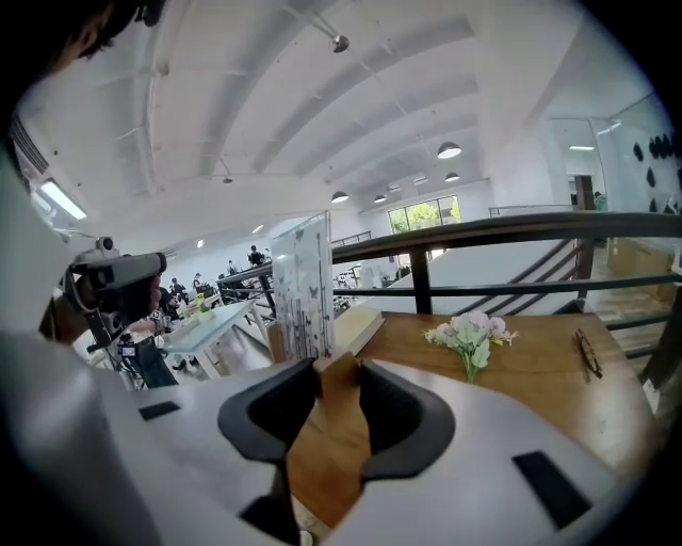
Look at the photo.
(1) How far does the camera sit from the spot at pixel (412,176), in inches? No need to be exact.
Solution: 208 in
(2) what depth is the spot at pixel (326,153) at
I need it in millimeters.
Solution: 4006 mm
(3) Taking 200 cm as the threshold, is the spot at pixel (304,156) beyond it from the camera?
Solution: yes
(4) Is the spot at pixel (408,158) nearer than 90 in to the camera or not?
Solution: no
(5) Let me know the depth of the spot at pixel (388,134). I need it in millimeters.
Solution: 3548 mm
